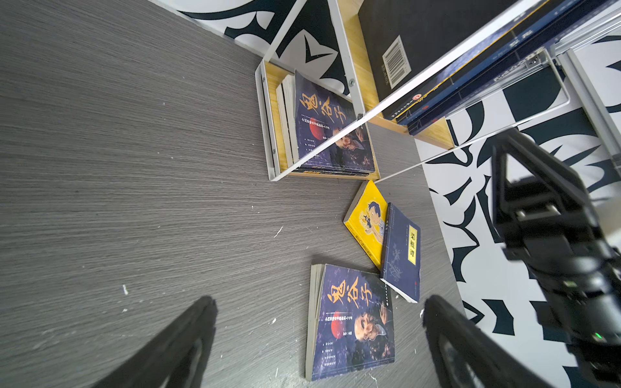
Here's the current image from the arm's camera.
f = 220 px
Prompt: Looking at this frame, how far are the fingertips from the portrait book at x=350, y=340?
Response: 342 millimeters

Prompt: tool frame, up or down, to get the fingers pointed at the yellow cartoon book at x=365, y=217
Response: down

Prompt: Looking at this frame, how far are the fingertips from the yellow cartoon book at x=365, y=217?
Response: 410 millimeters

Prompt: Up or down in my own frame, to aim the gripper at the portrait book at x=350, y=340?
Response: down

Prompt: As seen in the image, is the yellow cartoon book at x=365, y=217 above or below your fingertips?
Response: above

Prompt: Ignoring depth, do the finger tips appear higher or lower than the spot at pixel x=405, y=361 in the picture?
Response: higher

